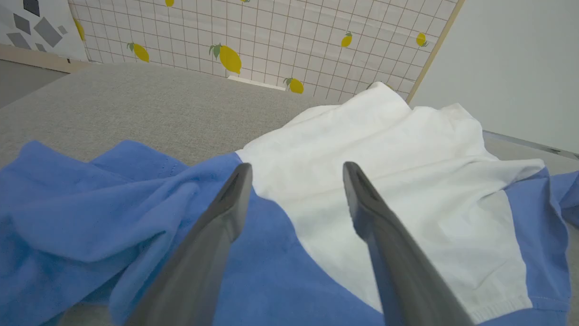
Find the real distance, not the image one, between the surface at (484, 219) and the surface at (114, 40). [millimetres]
1156
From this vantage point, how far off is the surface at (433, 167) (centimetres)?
24.0
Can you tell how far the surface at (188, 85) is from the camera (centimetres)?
34.2
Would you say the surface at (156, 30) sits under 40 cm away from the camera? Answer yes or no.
no
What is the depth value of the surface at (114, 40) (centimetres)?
82.6
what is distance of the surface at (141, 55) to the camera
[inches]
33.7
